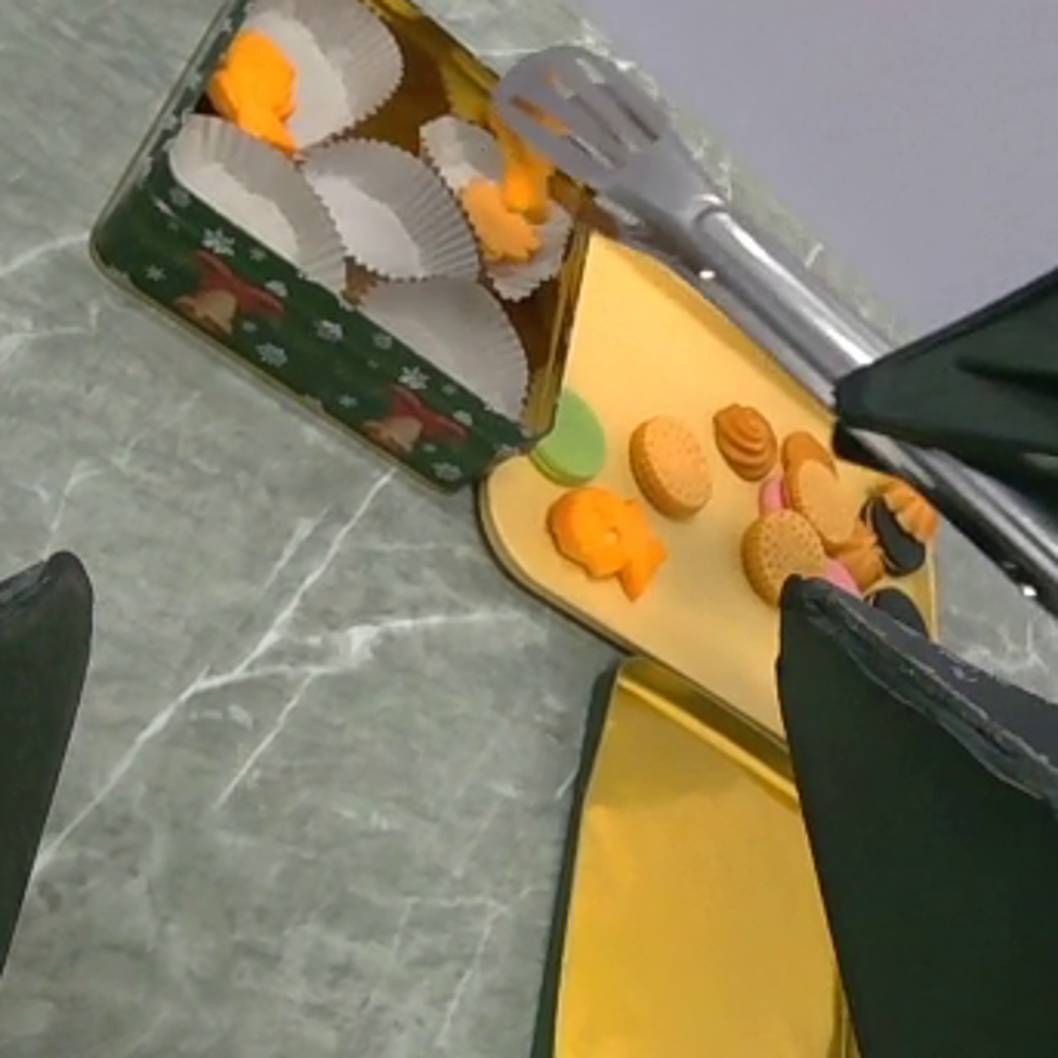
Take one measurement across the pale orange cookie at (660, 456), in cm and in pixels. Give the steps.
Real size ≈ 4.8 cm
Edges: (635, 431), (705, 501)
Apparent size = √((705 - 635)² + (501 - 431)²) = 99 px
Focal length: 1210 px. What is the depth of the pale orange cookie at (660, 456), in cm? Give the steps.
Depth = focal length · real size / apparent size = 1210 · 4.8 / 99 = 58.7 cm
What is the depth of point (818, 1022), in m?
0.49
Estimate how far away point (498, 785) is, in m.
0.43
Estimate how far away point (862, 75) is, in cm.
70.6
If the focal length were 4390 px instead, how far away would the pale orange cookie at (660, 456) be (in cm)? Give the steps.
Depth = focal length · real size / apparent size = 4390 · 4.8 / 99 = 212.8 cm
